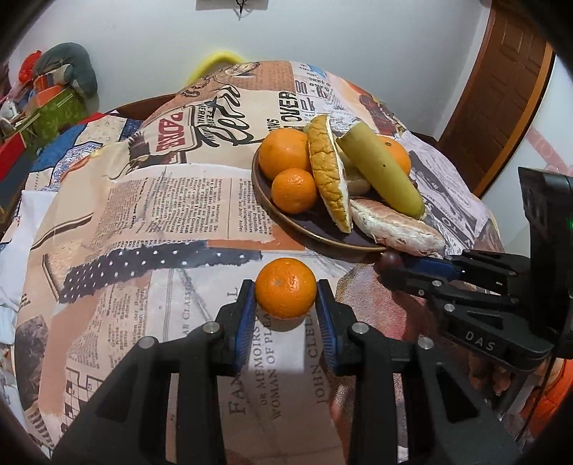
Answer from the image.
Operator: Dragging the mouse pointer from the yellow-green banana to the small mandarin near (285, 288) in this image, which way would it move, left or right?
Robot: left
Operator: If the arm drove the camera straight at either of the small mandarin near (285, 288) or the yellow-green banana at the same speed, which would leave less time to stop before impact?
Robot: the small mandarin
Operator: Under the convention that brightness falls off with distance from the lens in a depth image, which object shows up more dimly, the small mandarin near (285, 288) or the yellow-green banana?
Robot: the yellow-green banana
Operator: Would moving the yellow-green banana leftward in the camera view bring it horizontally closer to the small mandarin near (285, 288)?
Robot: yes
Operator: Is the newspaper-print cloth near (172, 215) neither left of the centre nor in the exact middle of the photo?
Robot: no
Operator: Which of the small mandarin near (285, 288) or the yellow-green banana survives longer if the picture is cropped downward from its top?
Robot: the small mandarin
